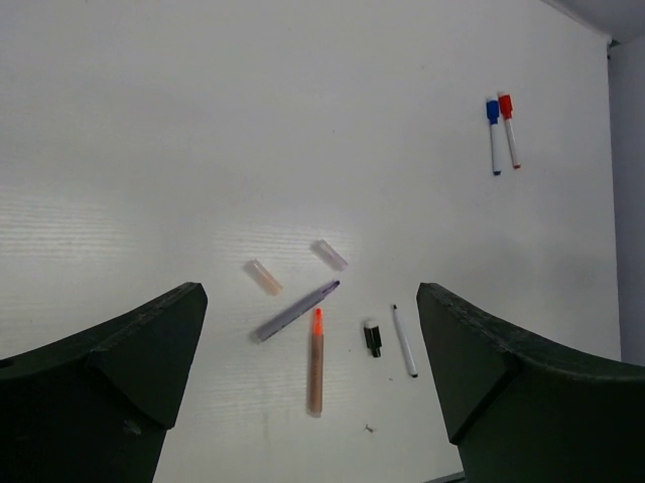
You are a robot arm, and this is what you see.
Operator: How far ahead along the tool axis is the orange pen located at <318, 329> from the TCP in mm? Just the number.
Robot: 103
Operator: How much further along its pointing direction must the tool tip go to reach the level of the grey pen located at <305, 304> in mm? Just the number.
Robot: 121
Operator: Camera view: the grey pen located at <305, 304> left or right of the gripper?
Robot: left
